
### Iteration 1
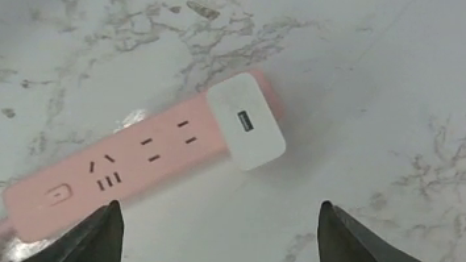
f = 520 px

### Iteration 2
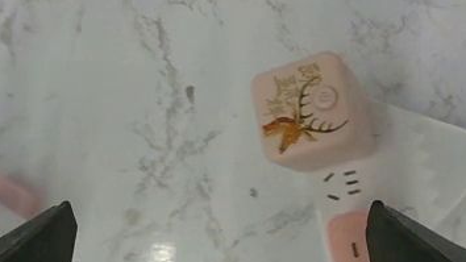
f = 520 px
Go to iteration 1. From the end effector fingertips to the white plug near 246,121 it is 156mm.
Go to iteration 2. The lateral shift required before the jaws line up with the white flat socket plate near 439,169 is 133mm right.
